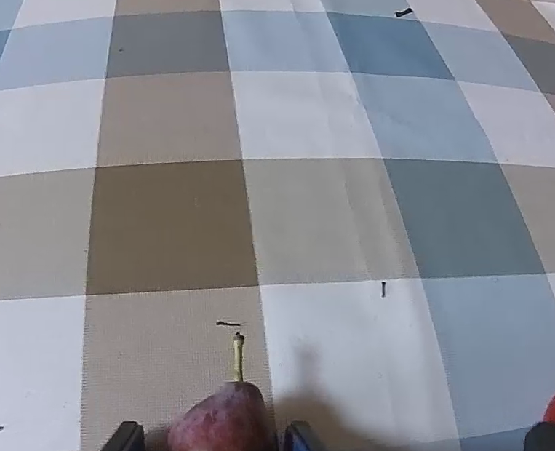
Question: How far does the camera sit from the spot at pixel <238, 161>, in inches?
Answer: 9.3 in

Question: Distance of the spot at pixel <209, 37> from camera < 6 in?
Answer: No

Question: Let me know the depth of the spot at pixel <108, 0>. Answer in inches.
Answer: 12.4 in

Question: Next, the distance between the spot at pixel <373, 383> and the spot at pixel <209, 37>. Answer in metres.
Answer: 0.210 m

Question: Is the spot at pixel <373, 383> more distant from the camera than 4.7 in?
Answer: Yes

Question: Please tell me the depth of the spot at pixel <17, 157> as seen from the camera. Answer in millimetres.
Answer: 227 mm

